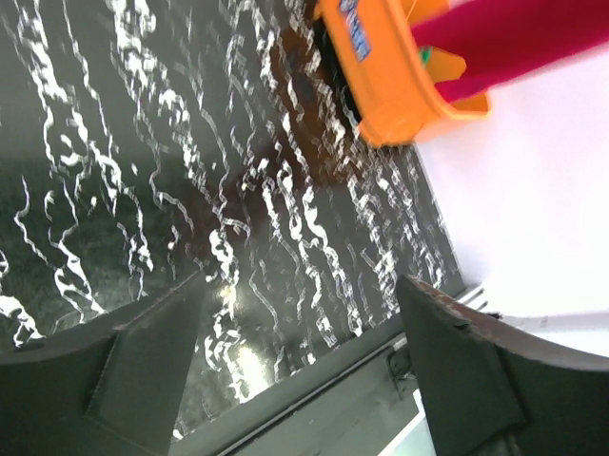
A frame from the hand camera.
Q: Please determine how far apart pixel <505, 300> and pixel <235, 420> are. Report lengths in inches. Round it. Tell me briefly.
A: In the real scene, pixel <505, 300> and pixel <235, 420> are separated by 28 in, point to point.
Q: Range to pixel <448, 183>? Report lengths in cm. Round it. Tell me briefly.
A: From the lens, pixel <448, 183> is about 88 cm away.
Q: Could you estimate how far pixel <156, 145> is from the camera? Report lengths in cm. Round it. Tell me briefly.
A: Relative to the camera, pixel <156, 145> sits at a depth of 44 cm.
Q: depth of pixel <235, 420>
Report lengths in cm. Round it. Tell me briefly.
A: In this image, the depth of pixel <235, 420> is roughly 42 cm.
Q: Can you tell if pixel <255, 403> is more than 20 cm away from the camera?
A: Yes
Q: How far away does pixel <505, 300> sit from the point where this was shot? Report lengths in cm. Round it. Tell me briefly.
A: The distance from the camera to pixel <505, 300> is 86 cm.
